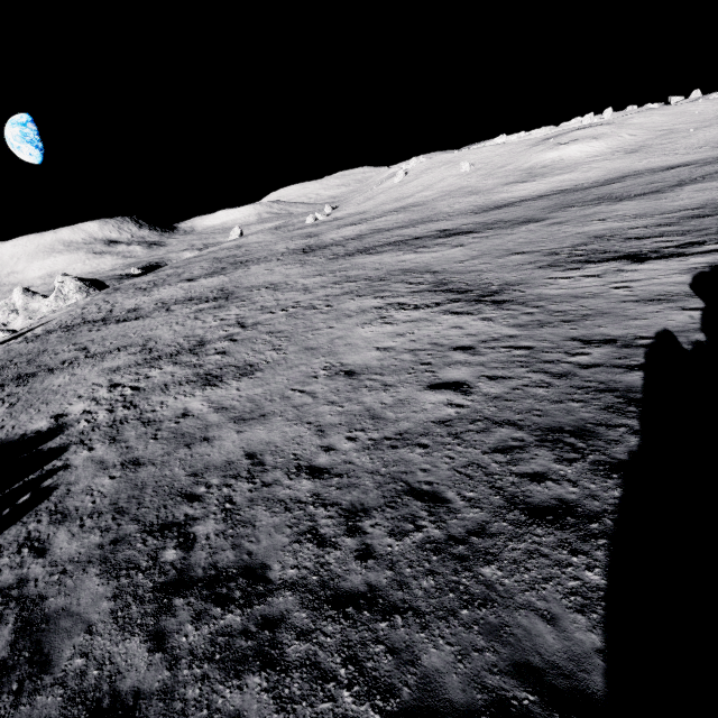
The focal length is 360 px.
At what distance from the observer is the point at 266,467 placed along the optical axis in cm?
1099

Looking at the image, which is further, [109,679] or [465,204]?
[465,204]

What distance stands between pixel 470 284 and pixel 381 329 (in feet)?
24.8

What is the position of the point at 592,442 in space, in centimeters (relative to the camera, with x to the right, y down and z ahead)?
(551, 197, 845)

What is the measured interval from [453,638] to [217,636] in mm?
4235

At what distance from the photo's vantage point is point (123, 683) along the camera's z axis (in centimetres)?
613

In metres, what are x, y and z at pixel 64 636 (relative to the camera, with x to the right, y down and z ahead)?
(-5.97, 5.63, 7.27)

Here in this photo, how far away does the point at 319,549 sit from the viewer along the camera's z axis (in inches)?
303

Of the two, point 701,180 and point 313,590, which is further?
point 701,180

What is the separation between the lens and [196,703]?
18.1ft

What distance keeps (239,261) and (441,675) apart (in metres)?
68.5

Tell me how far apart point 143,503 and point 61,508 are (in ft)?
10.3

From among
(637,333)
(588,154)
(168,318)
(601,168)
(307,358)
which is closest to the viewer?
(637,333)

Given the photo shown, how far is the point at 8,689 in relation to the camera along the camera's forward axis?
6.54 meters

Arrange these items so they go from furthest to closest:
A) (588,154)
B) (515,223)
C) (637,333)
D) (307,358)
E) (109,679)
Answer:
(588,154) → (515,223) → (307,358) → (637,333) → (109,679)

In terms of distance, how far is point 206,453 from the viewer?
12.4 meters

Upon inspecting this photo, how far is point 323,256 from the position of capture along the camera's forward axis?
48281 mm

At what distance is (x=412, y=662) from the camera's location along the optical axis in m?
5.20

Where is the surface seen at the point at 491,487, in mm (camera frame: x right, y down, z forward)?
(2965, 2865, 8008)

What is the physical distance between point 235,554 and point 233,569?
0.40 metres

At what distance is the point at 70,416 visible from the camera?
59.8 feet

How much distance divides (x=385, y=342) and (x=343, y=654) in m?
13.4
